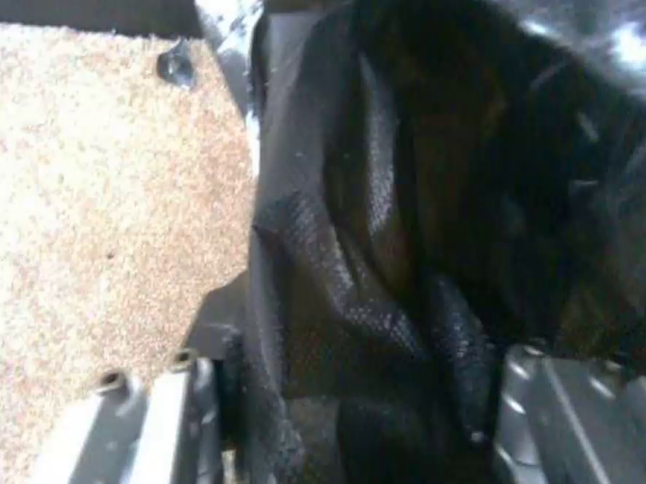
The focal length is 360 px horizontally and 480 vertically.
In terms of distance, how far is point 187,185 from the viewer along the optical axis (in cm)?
37.5

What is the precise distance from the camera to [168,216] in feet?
1.189

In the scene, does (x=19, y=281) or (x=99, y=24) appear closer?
(x=19, y=281)

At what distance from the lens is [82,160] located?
35.8 centimetres

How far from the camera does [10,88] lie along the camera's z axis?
0.360m

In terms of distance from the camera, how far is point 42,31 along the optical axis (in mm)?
381

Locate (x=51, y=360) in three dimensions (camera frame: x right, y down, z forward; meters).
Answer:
(-0.242, 0.080, 0.307)

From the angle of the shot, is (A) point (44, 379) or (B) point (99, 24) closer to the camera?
(A) point (44, 379)

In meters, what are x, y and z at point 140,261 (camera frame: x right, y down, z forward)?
(-0.180, 0.015, 0.345)

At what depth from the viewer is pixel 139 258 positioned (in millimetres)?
346

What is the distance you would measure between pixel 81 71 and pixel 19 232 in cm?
14.5

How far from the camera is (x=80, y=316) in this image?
32.1 centimetres

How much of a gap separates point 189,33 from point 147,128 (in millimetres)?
101

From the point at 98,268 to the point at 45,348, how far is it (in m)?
0.067

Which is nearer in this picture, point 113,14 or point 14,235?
point 14,235

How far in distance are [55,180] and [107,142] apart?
0.183 feet

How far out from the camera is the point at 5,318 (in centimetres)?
30.8

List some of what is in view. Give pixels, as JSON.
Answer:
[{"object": "trash bag", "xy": [404, 227]}]
